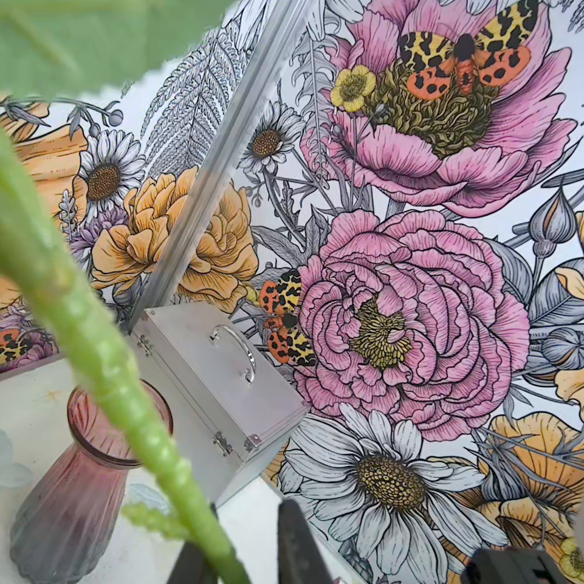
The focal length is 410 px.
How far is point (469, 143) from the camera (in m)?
0.538
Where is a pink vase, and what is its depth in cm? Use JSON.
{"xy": [65, 518], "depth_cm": 39.4}
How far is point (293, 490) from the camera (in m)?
0.761
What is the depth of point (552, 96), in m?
0.489
